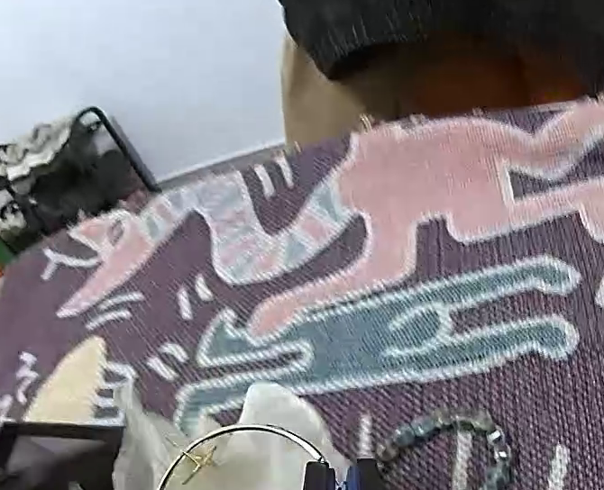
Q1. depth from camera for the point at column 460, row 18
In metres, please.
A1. ~0.477 m

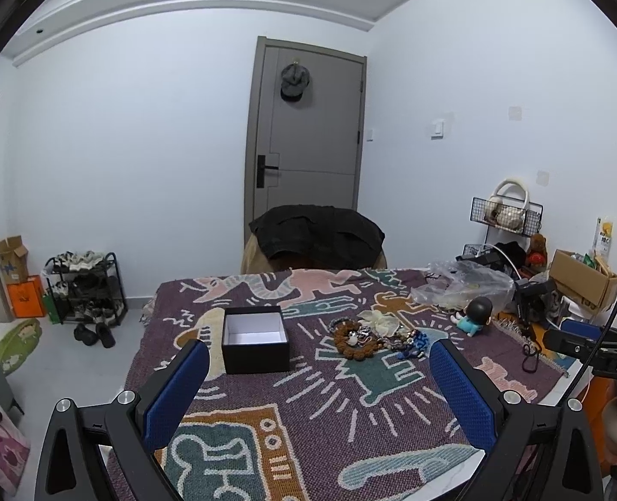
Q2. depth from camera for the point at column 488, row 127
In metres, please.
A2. ~0.861 m

